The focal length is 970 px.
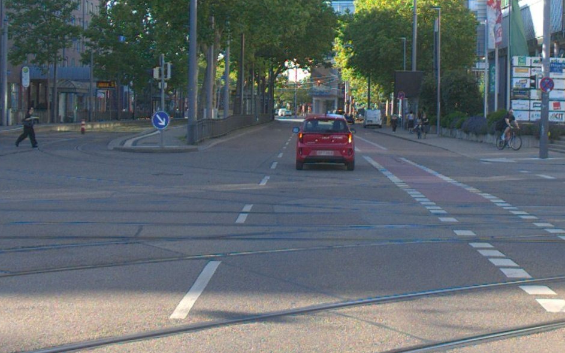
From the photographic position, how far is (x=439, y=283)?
9093 millimetres

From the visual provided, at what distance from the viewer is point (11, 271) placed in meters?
9.55

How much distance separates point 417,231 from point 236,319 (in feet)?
20.2

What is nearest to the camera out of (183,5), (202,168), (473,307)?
(473,307)

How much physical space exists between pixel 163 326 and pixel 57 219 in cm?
706

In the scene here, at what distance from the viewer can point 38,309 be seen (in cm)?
766

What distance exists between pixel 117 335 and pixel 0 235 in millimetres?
5800

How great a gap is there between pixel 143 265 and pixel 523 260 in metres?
4.09

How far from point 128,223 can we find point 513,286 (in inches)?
243

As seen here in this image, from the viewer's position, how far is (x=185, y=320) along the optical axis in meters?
7.38

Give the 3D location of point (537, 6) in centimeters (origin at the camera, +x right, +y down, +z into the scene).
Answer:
(1927, -1223, 7187)

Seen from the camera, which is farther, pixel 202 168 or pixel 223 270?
pixel 202 168

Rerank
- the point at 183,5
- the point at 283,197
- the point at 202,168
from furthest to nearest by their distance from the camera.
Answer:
the point at 183,5 > the point at 202,168 > the point at 283,197

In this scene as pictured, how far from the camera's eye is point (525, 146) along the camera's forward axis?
45.2m

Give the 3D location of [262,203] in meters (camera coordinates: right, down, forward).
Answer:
(-0.35, 0.45, 17.12)

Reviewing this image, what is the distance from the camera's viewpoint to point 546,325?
7.43m

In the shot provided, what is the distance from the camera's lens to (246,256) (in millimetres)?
10611

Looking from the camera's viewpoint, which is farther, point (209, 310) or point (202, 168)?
point (202, 168)

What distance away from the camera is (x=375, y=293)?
857cm

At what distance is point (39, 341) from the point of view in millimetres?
6633

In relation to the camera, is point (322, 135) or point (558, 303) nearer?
point (558, 303)

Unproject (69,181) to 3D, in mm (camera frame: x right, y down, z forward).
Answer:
(-4575, 86, 21133)

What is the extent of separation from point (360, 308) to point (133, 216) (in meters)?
7.15
